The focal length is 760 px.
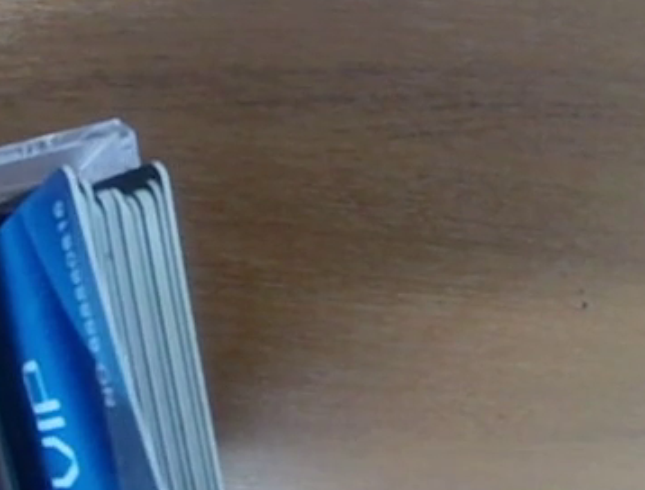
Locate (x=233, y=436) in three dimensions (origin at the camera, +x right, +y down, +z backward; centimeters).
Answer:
(-2.0, 4.5, -17.3)

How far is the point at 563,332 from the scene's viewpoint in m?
0.181

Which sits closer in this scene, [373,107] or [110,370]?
[110,370]

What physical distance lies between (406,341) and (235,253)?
45 millimetres

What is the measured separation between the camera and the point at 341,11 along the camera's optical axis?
172 millimetres

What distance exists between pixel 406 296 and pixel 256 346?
0.036 metres

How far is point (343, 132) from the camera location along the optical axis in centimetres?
17.3

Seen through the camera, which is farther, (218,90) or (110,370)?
(218,90)

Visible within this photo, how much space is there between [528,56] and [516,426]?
0.295 ft

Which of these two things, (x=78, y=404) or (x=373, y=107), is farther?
(x=373, y=107)

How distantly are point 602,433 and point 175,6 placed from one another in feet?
0.492

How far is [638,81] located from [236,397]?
12.7 centimetres

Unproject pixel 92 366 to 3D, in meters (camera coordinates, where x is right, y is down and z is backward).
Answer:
(-0.028, 0.016, -0.092)

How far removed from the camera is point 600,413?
183 millimetres

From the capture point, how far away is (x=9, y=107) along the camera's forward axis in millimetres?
166

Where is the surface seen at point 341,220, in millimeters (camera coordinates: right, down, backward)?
(4, -5, -174)

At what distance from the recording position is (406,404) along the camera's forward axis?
17.7 cm

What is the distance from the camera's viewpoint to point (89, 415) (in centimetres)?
9.3

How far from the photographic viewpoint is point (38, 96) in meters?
0.166

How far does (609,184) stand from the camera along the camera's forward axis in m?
0.181

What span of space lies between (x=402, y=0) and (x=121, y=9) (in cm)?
6.6
